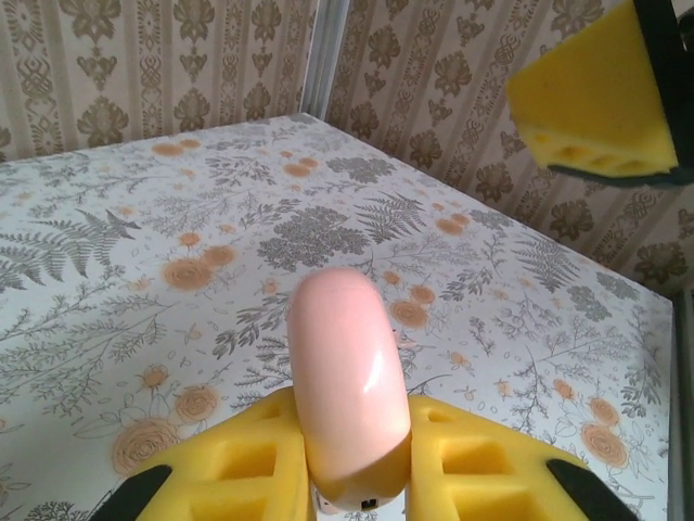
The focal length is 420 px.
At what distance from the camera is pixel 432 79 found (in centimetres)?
73.1

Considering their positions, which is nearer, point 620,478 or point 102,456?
point 102,456

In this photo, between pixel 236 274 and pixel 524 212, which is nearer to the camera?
pixel 236 274

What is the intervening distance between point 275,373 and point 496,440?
0.28 m

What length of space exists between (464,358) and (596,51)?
0.31 meters

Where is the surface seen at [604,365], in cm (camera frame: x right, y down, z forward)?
(26.9, 11.0, 44.4)

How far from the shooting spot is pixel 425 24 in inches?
27.65

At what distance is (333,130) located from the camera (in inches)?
31.77

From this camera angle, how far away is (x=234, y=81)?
0.70 metres

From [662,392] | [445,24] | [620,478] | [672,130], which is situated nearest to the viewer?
[672,130]

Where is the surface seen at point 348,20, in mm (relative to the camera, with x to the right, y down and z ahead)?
(-4, -447, 778)

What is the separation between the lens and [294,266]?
0.45m

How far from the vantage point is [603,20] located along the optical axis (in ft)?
0.43

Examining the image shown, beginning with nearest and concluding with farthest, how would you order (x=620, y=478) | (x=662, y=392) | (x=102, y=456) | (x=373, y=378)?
(x=373, y=378) < (x=102, y=456) < (x=620, y=478) < (x=662, y=392)

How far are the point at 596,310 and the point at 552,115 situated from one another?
0.48 m

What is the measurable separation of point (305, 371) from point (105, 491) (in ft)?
0.80

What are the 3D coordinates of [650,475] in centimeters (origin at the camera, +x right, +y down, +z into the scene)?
(24.6, 17.6, 34.4)

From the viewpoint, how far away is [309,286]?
0.08 meters

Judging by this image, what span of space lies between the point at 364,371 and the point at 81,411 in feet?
0.93

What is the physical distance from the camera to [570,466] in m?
0.06

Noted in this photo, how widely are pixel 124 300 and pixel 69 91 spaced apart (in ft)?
1.02

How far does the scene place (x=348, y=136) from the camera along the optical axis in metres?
0.80

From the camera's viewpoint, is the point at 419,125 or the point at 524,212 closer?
the point at 524,212
